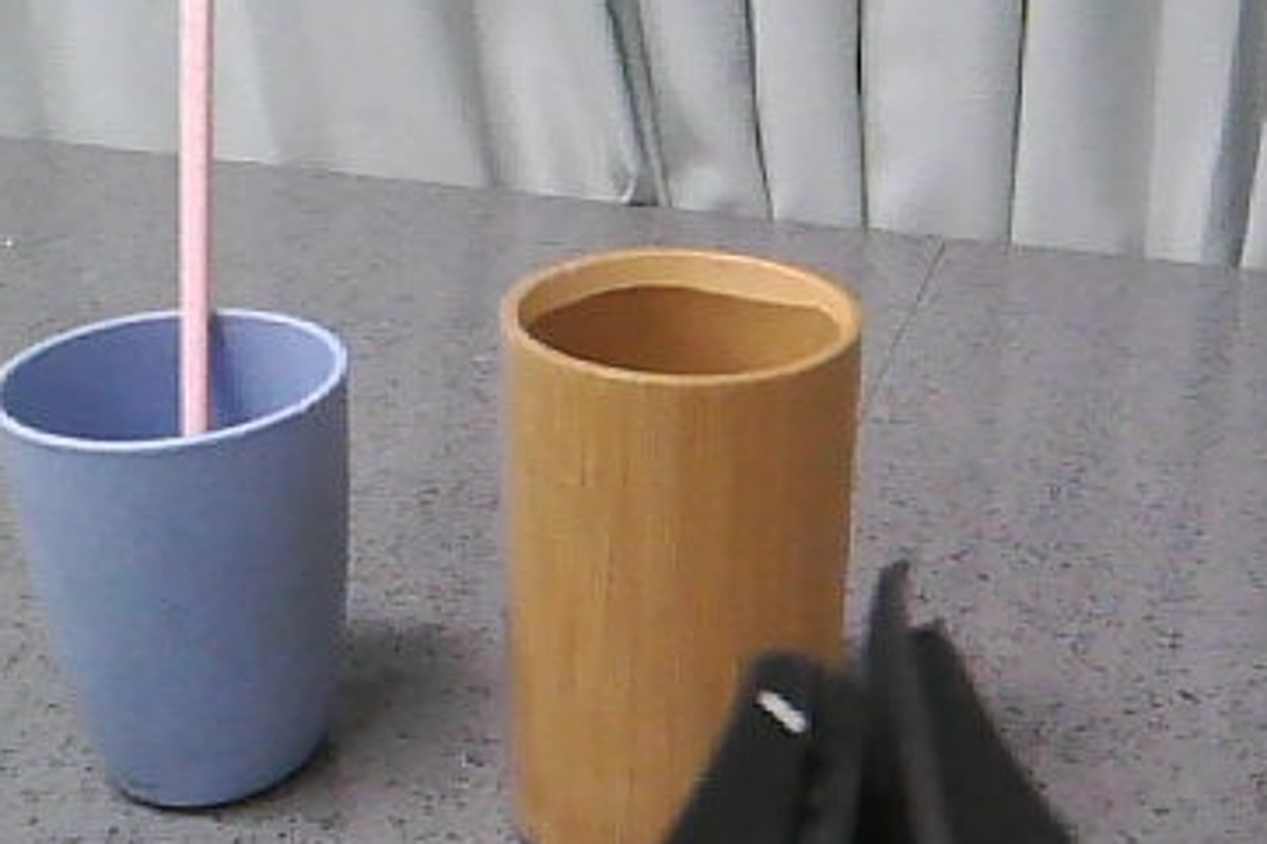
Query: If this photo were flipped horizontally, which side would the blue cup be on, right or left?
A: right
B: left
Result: A: right
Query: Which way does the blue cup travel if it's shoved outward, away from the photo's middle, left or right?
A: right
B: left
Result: B: left
